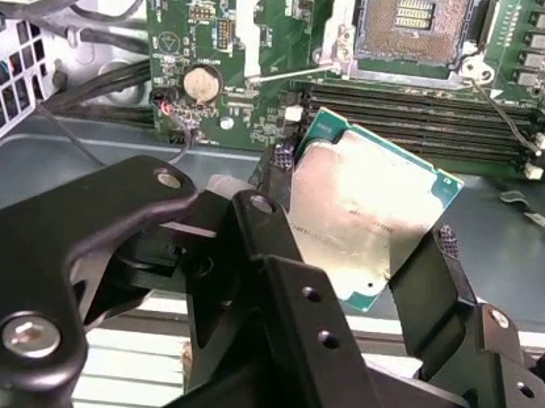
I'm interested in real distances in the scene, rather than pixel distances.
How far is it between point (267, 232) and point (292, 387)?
1.67 inches

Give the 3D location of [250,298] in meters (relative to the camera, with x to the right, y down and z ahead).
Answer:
(-0.004, 0.017, 0.095)

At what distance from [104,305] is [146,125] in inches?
9.70

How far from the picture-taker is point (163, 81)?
312 mm

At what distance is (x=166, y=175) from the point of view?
0.379ft

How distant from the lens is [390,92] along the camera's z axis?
0.298m

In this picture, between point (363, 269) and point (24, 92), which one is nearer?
point (363, 269)

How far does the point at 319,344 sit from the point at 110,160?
0.259m

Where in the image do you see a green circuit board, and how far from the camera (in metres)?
(180, 13), 0.291 metres

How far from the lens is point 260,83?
0.306 m

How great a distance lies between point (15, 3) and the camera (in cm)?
21.8

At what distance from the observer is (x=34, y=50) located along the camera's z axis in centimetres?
30.4

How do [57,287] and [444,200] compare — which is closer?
[57,287]

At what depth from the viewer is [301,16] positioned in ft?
0.934

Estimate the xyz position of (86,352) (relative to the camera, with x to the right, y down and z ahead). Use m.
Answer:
(-0.024, 0.020, 0.069)

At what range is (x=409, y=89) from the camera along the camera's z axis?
29.9cm

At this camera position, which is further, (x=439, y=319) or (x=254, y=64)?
(x=254, y=64)

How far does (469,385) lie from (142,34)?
0.281m
